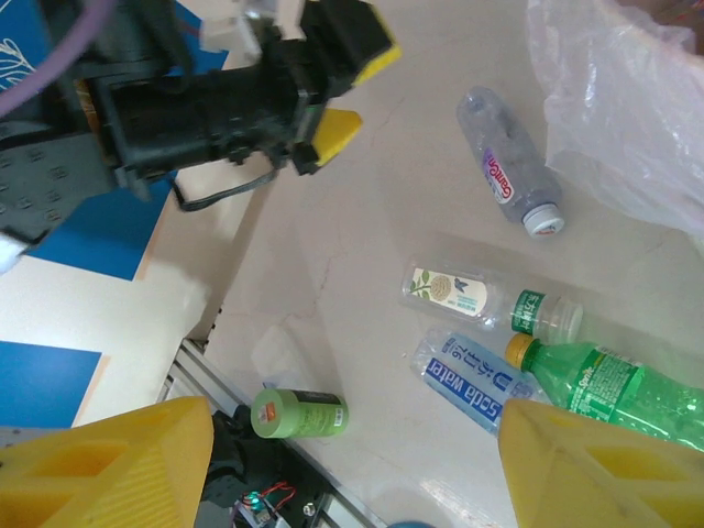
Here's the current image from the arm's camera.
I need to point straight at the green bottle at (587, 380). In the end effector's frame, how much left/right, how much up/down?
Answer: right 17.1cm and down 14.4cm
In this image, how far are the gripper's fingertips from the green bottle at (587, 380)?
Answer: around 28.4cm
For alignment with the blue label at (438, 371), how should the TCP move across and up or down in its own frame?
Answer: right 7.6cm and down 19.0cm
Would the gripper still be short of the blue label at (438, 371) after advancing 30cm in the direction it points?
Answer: no
